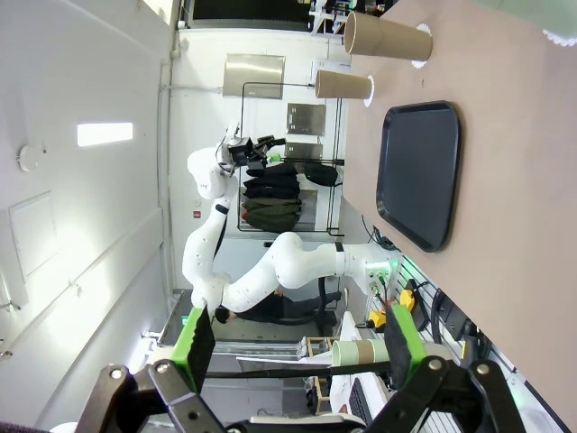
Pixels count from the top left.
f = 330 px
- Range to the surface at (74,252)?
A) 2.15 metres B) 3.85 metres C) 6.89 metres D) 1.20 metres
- A
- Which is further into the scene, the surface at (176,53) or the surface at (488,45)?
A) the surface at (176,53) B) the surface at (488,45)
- A
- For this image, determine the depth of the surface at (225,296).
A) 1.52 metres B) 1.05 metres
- B
